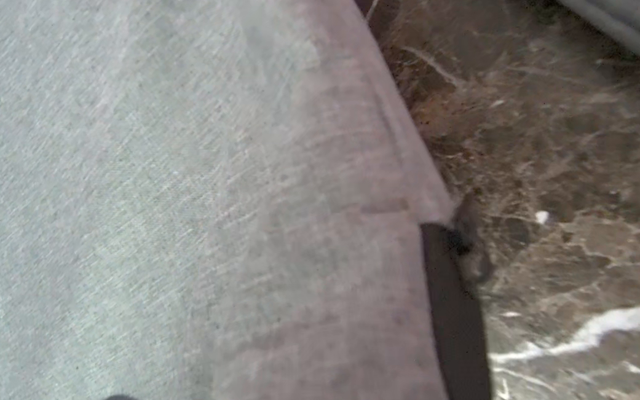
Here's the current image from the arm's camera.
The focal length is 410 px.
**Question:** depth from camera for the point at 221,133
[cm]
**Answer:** 11.4 cm

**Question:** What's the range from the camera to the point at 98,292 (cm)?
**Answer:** 13.4 cm

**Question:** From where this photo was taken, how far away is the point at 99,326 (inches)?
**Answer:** 5.2 in

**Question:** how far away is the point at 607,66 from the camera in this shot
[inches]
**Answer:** 7.7 in

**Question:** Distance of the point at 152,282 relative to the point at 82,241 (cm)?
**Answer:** 4.0 cm

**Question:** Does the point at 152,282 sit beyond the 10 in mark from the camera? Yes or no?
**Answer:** no

